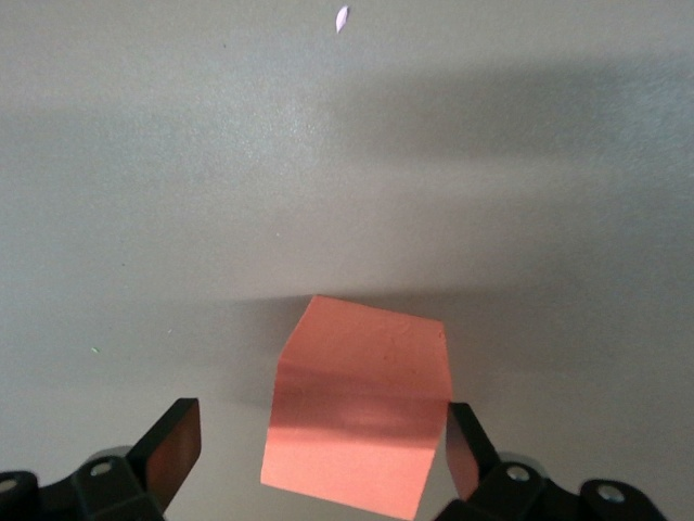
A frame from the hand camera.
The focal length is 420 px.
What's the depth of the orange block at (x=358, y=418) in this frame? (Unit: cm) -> Somewhere near 15.1 centimeters.
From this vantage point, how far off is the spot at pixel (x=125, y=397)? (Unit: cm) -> It's about 23.7 centimeters away.
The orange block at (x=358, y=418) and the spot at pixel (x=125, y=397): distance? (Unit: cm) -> Roughly 15.8 centimeters.
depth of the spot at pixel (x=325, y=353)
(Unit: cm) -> 15.6 centimeters, roughly.
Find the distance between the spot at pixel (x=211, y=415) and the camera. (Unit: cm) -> The spot at pixel (x=211, y=415) sits about 23.4 centimeters away.
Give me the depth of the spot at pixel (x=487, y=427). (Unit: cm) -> Somewhere near 21.4 centimeters.
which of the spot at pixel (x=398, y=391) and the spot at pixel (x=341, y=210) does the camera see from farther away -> The spot at pixel (x=341, y=210) is deeper.
